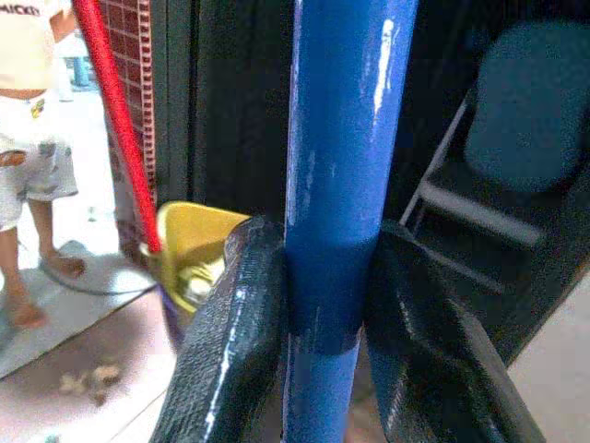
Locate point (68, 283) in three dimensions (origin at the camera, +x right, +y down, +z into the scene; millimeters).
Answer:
(-575, 167, 945)

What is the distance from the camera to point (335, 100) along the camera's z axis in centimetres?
6.3

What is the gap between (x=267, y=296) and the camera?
2.57 inches

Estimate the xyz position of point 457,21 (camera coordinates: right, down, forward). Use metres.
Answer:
(0.410, -0.493, 0.930)

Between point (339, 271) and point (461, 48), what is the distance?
1.089 meters

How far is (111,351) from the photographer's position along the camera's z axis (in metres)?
0.843

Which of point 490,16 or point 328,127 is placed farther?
point 490,16

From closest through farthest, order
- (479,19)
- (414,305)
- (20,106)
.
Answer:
(414,305), (20,106), (479,19)

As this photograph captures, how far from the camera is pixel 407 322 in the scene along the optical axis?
0.201 ft

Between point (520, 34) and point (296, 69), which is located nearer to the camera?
point (296, 69)

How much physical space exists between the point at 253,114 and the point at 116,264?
1.794ft

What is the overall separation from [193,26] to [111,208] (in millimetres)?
679

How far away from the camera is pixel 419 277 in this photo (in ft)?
0.226

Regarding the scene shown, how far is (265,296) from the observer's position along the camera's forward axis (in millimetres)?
65

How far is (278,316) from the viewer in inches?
2.53

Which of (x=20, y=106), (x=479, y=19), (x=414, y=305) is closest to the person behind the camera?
(x=414, y=305)

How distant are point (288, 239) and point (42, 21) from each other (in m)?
0.936

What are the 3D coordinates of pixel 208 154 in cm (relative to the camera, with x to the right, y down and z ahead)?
(-20.9, -15.4, 90.9)

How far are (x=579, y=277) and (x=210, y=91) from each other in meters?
0.747

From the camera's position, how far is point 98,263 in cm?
100.1

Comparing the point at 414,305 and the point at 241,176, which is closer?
the point at 414,305

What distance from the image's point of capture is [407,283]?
68 mm

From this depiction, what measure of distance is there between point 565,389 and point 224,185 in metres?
0.784
